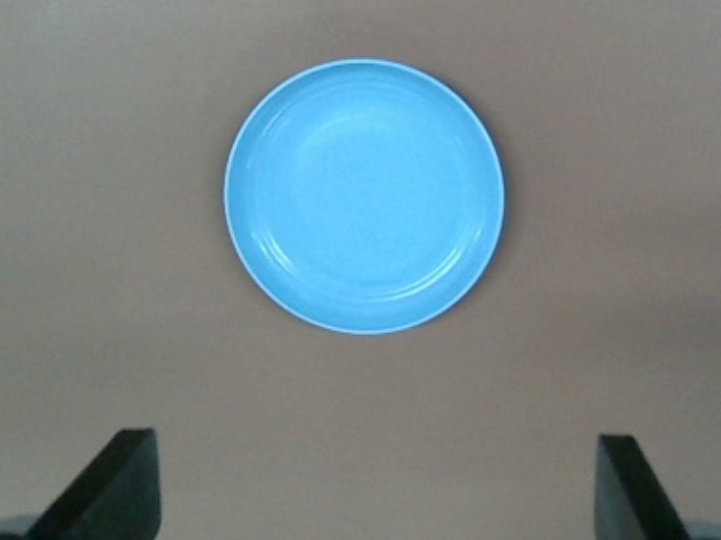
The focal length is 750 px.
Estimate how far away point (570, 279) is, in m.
0.563
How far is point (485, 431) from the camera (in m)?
0.584
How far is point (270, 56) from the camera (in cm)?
54.1
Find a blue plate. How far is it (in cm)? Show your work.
Location: (362, 179)
Opposite edges: (223, 196), (502, 196)
Size in pixels = 502 - 223 = 279 px
Physical size ~ 20.1 cm
Depth = focal length * physical size / size in pixels = 750 * 20.1 / 279 = 54.0 cm
